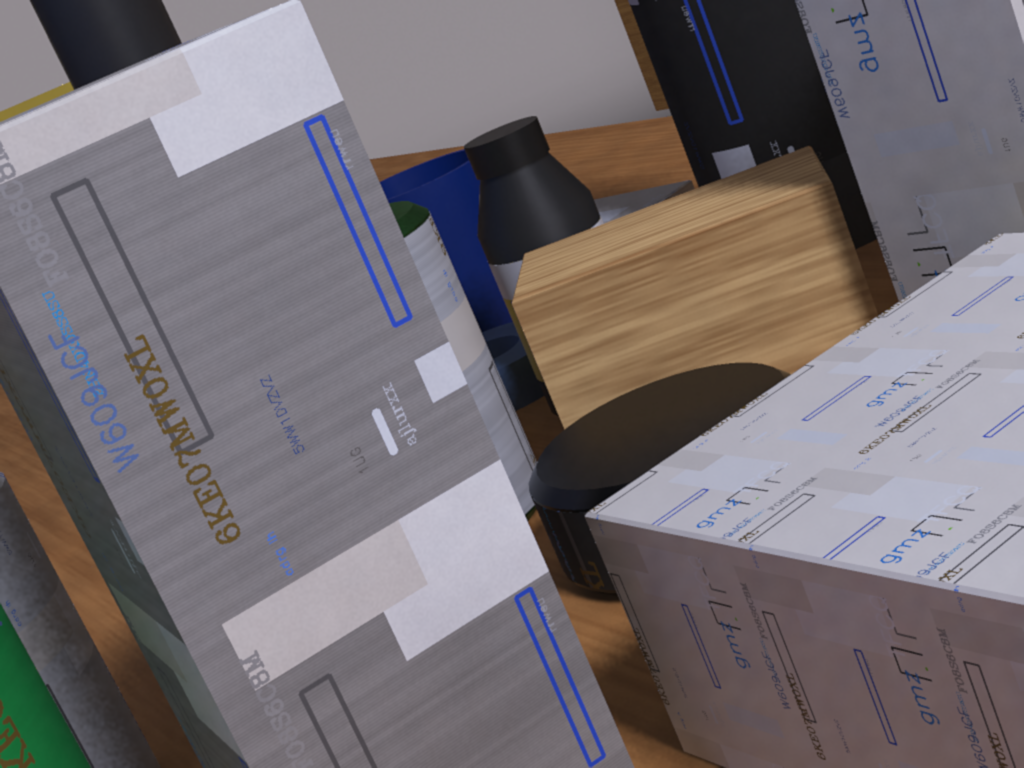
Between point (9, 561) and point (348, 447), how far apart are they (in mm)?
141

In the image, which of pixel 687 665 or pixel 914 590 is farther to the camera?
pixel 687 665

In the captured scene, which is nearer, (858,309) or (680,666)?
(680,666)

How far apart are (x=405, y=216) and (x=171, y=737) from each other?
0.578 feet

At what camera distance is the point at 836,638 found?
0.954 feet

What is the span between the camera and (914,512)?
0.285 m

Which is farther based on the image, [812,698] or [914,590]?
[812,698]

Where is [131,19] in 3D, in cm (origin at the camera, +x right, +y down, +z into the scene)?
(-21.8, -20.8, 91.4)

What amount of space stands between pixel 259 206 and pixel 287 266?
0.012 metres

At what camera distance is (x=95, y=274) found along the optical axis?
10.97 inches

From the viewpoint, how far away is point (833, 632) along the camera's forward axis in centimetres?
29.0

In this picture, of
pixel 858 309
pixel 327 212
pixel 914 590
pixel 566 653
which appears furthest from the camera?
pixel 858 309

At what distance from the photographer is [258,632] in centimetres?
29.8

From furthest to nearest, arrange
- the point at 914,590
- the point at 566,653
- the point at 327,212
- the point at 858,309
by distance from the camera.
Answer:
the point at 858,309
the point at 566,653
the point at 327,212
the point at 914,590

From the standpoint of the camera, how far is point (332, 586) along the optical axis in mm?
304

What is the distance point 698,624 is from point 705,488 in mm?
28

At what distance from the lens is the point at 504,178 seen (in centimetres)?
59.2

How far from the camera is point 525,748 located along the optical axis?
326 millimetres

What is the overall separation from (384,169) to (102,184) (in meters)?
1.221

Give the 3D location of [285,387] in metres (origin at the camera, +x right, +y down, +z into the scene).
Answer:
(-0.042, 0.001, 0.296)

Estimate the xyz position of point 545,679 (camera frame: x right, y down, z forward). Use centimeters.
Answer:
(0.7, 6.0, 32.7)

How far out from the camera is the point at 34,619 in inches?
15.92

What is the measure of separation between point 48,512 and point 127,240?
550 mm
